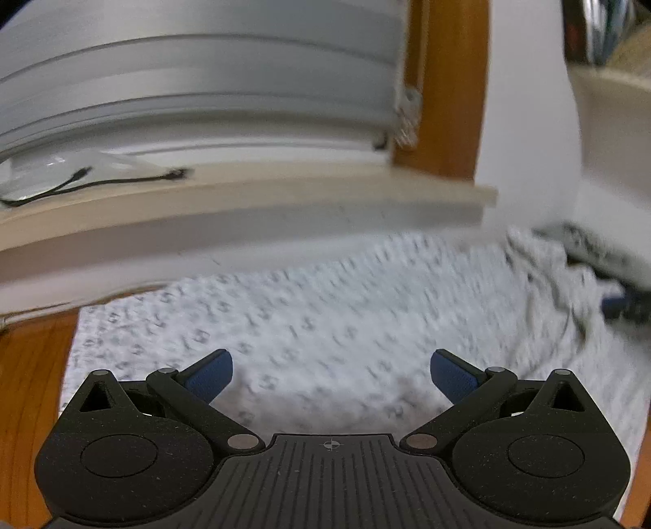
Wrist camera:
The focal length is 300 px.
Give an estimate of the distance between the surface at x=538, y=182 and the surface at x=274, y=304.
59.6 cm
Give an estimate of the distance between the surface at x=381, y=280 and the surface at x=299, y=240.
10.1 cm
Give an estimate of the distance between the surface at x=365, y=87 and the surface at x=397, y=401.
38.5 cm
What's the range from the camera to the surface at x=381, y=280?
31.8 cm
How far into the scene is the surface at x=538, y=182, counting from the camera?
51.7 cm
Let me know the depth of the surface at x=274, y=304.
25.5 cm
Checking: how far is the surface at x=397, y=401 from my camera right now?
18.3 cm
